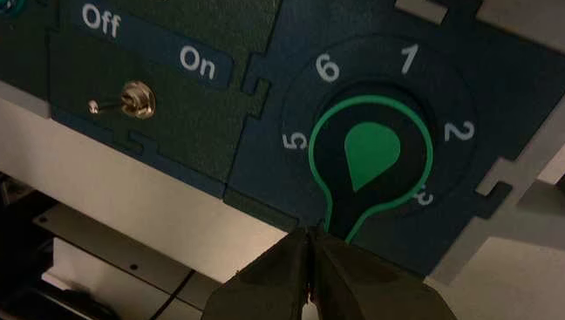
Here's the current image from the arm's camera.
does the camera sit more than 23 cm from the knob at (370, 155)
No.
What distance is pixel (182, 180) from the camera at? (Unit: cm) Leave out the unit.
17.8
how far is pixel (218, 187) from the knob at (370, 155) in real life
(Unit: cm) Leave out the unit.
7.9
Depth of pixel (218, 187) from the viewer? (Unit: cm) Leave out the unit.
17.4
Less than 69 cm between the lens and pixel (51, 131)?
Yes.
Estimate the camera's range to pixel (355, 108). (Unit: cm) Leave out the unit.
12.0
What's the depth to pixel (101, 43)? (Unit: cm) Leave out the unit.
16.1
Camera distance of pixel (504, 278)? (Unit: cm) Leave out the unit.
24.5
